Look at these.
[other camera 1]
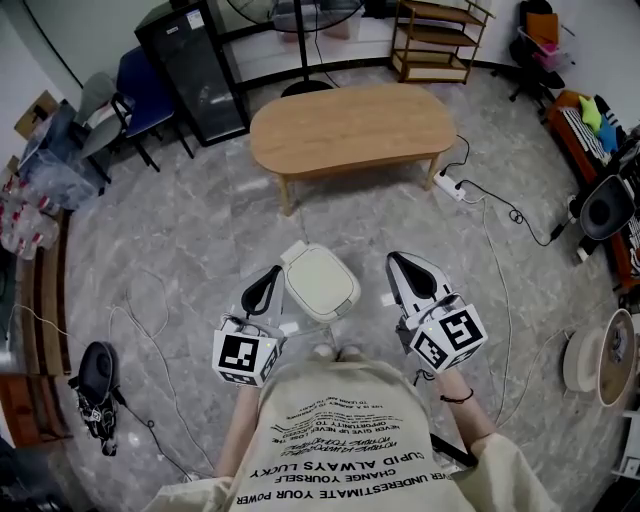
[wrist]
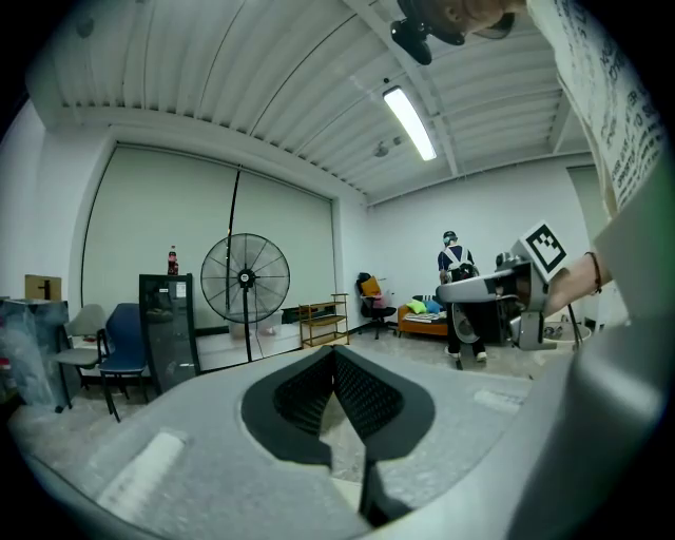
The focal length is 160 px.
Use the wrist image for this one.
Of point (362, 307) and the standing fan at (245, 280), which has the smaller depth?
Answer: the standing fan at (245, 280)
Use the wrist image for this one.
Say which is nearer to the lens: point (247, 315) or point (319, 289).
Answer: Point (247, 315) is the nearer one.
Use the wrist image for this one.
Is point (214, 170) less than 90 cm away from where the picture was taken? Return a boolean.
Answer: False
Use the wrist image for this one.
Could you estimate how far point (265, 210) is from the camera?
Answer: I'd estimate 207 cm.
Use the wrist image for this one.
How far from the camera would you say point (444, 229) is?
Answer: I'd say 248 cm.
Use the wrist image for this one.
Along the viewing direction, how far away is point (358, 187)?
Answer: Somewhere near 312 cm.
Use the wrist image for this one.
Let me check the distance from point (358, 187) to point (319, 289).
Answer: It's about 226 cm.
